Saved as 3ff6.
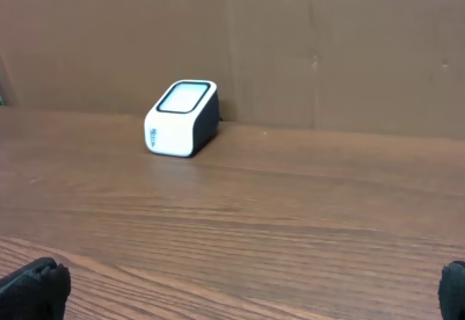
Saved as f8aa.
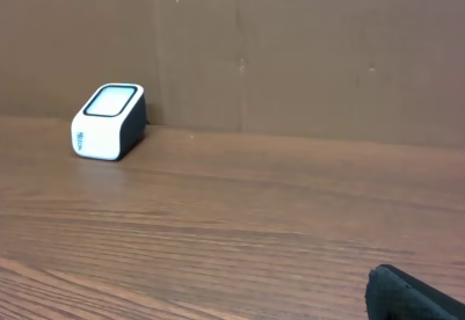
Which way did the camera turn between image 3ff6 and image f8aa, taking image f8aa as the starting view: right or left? Left
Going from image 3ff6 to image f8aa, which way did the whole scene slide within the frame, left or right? Left
